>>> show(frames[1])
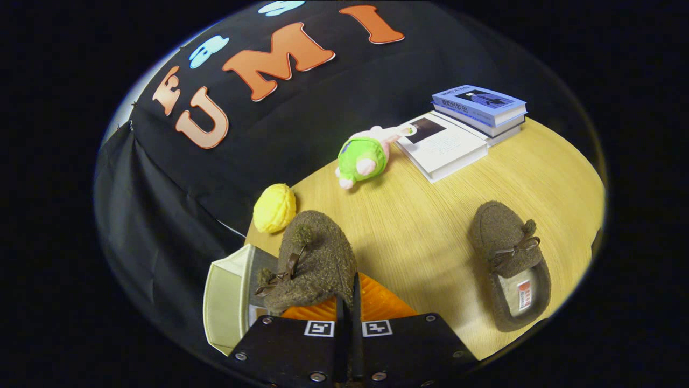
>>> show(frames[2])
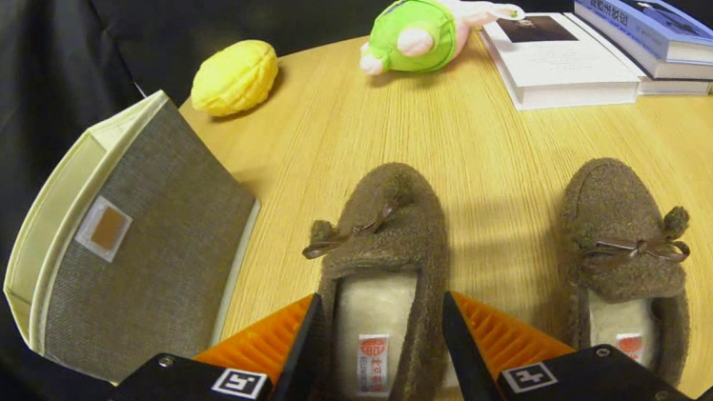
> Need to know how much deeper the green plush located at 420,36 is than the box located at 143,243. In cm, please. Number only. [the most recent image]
11.1
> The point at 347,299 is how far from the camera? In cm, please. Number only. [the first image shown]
9.9
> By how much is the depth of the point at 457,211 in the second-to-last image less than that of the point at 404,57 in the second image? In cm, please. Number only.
8.2
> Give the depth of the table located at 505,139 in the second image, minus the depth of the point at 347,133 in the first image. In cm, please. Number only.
-36.3
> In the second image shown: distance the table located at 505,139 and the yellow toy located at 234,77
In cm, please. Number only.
40.9
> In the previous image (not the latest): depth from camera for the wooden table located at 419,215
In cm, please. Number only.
30.2
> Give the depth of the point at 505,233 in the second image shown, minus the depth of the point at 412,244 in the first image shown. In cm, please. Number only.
-5.4
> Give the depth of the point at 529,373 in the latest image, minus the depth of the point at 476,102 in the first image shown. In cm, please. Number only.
-20.0
